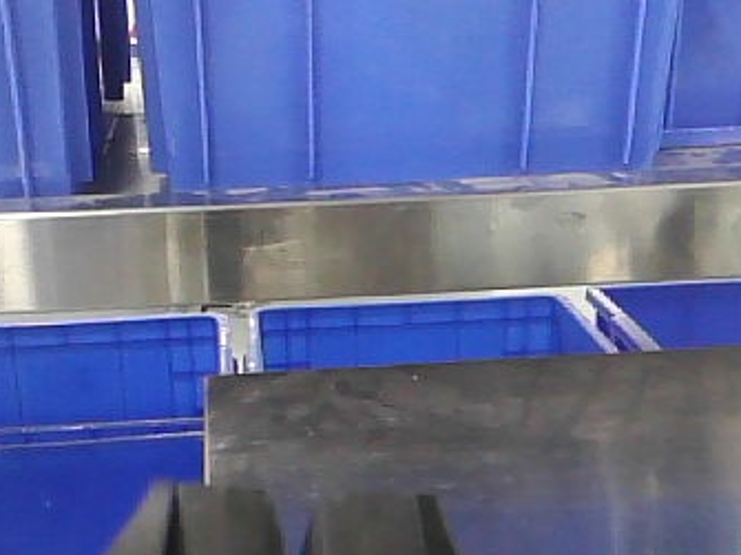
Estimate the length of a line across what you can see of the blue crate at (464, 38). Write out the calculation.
Physical size ≈ 32.0 cm
Edge pixels: (142, 49), (672, 32)
Size in the image = sqrt((672 - 142)^2 + (49 - 32)^2) = 530 px
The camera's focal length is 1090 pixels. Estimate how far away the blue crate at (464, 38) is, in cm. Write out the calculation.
Depth = focal length * physical size / size in the image = 1090 * 32.0 / 530 = 65.8 cm
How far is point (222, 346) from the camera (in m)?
1.390
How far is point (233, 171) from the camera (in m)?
0.676
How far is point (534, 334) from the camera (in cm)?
140.6
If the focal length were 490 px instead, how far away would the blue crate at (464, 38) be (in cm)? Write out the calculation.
Depth = focal length * physical size / size in the image = 490 * 32.0 / 530 = 29.6 cm
